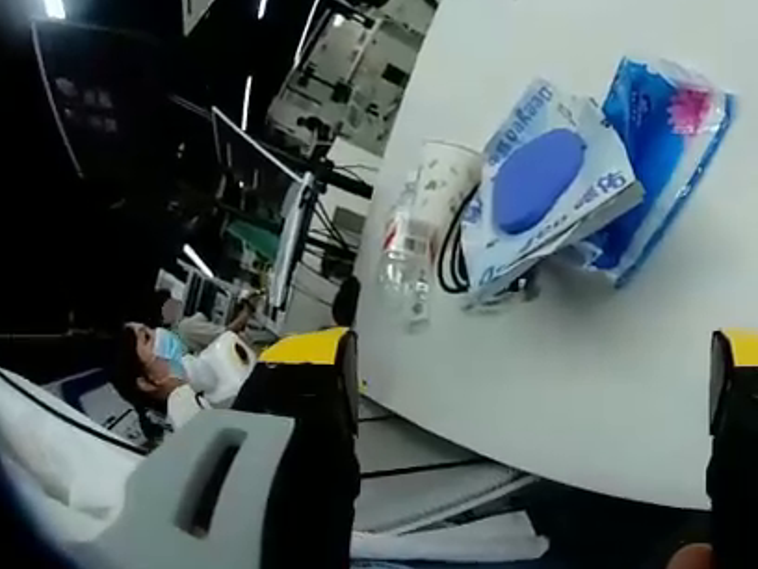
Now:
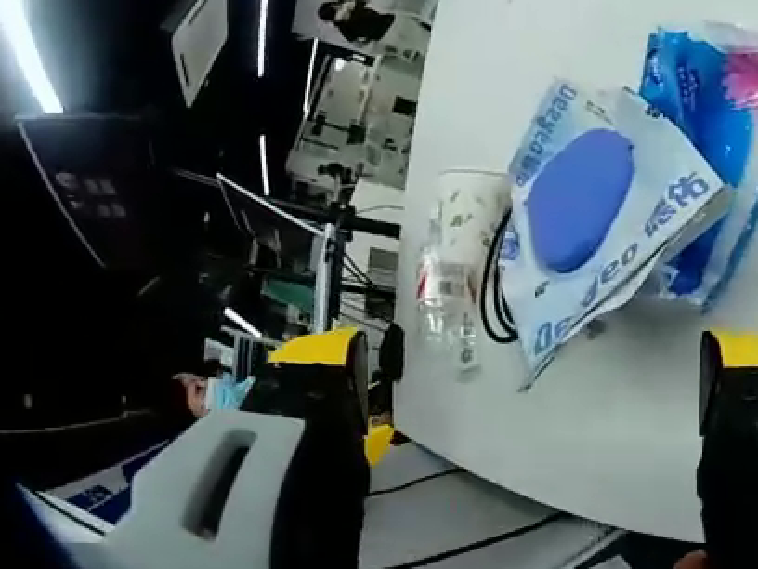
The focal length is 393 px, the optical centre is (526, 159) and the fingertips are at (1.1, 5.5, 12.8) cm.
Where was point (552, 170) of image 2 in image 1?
[520, 155]
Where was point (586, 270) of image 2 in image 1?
[527, 234]
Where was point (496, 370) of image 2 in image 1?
[443, 322]
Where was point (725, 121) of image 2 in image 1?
[662, 140]
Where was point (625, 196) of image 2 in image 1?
[570, 183]
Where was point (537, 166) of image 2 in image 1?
[508, 151]
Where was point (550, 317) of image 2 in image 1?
[494, 263]
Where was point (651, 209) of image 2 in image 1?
[583, 193]
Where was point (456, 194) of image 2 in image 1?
[434, 162]
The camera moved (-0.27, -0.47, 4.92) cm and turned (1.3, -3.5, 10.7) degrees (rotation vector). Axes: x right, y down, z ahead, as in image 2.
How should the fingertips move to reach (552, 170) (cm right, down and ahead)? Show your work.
Same point in image 1: (520, 155)
Lens distortion: small
Corrected for the turn = (520, 155) rotated by (-1.3, 3.5, -10.7) degrees = (544, 163)
Shift in x = 544 - 552 = -8 px, too small to triangulate
Depth by eye: about 23.4 cm
Right of the camera = (x - centre x) * depth / focal length = (552 - 526) * 23.4 / 393 = 1.5 cm
Down from the camera = (y - centre y) * depth / focal length = (170 - 159) * 23.4 / 393 = 0.7 cm
Offset = (right, down, depth) - fingertips = (1.5, 0.7, 23.4) - (1.1, 5.5, 12.8) = (0.4, -4.8, 10.6) cm
Between the fingers? no
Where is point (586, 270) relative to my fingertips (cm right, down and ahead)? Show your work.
Same point in image 1: (527, 234)
Lens distortion: too large to triangulate
Depth by eye: about 15.5 cm
Right of the camera: about 2.5 cm
Down from the camera: about 4.5 cm
Offset = (right, down, depth) - fingertips = (2.5, 4.5, 15.5) - (1.1, 5.5, 12.8) = (1.4, -1.0, 2.7) cm
Between the fingers? no
